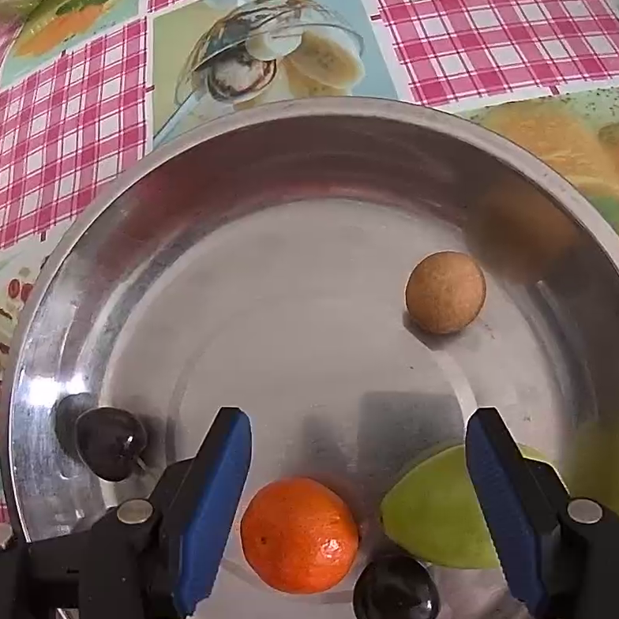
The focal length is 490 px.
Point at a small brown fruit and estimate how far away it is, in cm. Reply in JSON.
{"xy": [444, 291], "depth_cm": 15.0}
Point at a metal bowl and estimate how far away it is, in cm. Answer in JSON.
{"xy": [279, 132], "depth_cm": 16.4}
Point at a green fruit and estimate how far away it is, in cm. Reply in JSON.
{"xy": [437, 515], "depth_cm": 12.3}
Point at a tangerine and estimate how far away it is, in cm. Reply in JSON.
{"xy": [300, 534], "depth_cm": 12.6}
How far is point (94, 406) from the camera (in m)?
0.17
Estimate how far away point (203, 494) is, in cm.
8.3
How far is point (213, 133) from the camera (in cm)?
16.2
